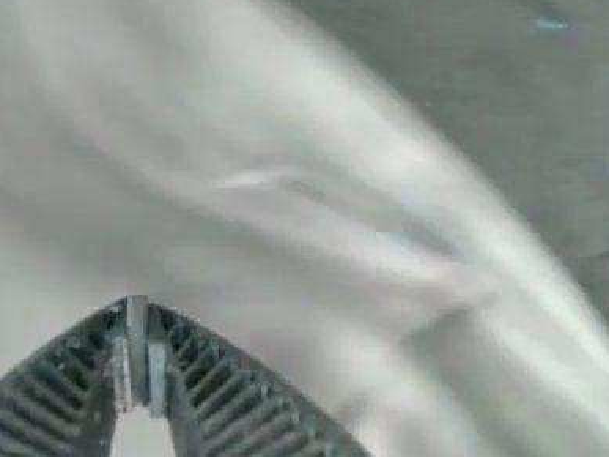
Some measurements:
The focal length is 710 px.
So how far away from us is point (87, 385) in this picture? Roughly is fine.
approximately 10 cm

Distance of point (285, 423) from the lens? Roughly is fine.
approximately 10 cm

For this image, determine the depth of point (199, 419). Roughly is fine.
approximately 10 cm

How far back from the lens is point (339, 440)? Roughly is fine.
approximately 10 cm

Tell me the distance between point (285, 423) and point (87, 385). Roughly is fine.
approximately 3 cm

